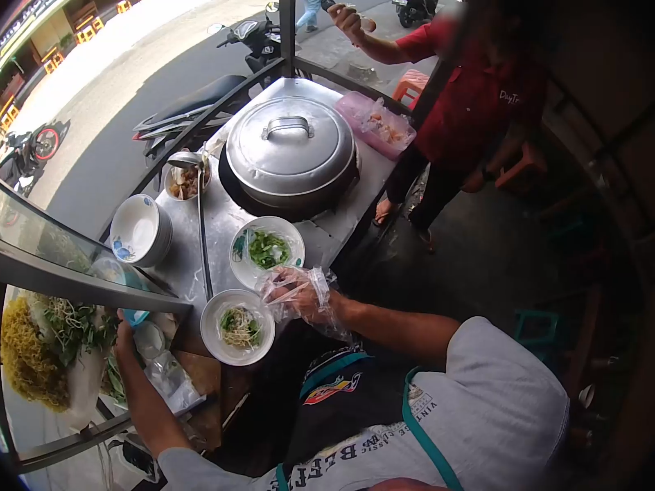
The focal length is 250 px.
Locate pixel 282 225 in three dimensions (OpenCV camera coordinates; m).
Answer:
(-0.104, -0.046, 0.574)

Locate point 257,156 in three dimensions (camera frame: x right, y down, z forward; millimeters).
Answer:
(-173, -219, 578)

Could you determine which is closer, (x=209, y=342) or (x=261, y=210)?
(x=209, y=342)

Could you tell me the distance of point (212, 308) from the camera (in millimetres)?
522

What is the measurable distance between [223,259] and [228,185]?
0.216m

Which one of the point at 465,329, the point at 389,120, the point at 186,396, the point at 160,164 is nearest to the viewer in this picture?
the point at 465,329

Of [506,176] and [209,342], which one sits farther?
[506,176]

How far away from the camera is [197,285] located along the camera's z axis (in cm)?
59.9

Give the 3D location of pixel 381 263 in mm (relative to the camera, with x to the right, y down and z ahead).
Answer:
(342, 117, 1590)

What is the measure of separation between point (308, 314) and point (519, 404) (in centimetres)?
29.5

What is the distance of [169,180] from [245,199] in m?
0.232

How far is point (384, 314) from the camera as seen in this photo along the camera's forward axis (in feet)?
1.228

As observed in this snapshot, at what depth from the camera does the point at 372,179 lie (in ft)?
2.336

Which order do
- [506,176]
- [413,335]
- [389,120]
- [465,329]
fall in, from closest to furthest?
[465,329] < [413,335] < [389,120] < [506,176]

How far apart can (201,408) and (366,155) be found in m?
0.844

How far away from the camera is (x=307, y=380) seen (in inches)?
22.90

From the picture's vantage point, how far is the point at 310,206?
2.195ft

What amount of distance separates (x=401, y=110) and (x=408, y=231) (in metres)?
1.146

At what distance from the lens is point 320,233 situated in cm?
65.8

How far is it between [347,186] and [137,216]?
579 mm

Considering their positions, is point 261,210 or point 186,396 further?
point 261,210

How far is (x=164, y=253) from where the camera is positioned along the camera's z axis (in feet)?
1.844

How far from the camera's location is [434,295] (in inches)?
65.37
